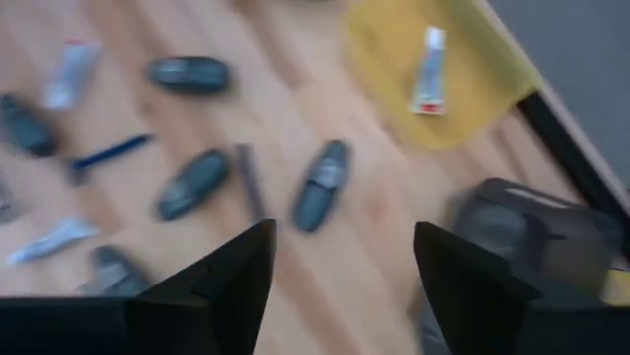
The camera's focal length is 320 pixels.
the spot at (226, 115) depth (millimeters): 411
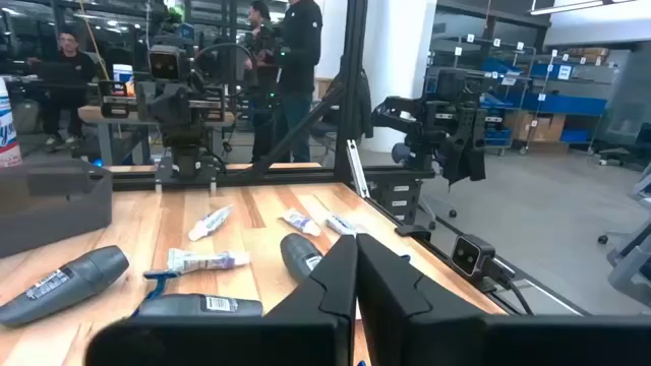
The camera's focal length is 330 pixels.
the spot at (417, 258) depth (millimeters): 491
